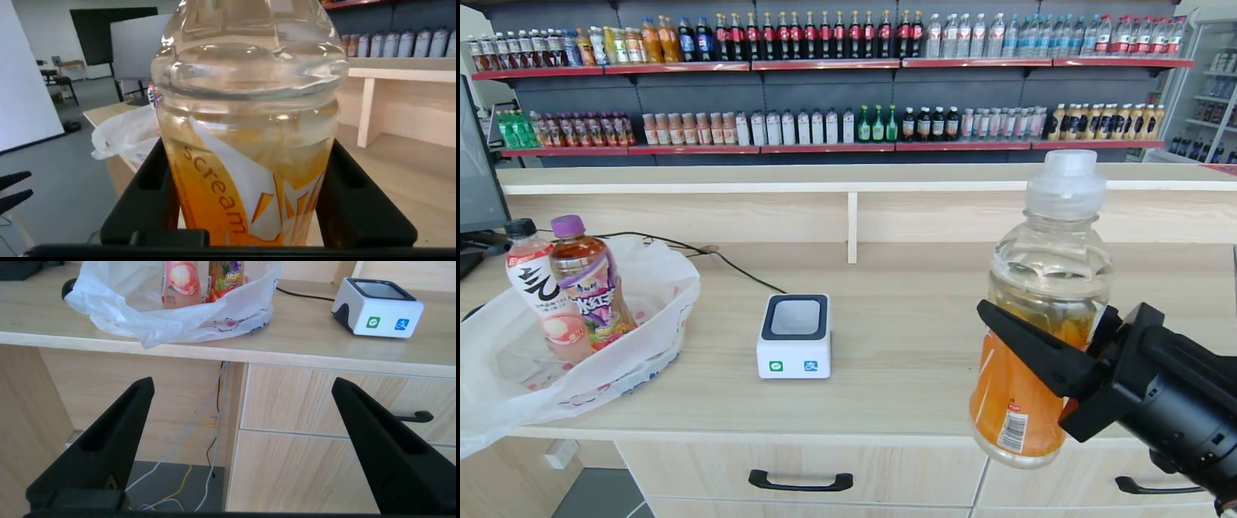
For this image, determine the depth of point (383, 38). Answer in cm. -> about 186.5cm
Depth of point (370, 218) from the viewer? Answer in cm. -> about 7.0cm
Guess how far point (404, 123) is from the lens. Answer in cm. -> about 56.1cm
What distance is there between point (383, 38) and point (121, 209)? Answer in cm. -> about 232.8cm
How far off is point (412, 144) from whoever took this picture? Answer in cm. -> about 54.0cm
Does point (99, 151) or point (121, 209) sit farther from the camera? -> point (99, 151)
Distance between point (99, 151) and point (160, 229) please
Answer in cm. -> about 61.9cm
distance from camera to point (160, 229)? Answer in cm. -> about 6.7cm
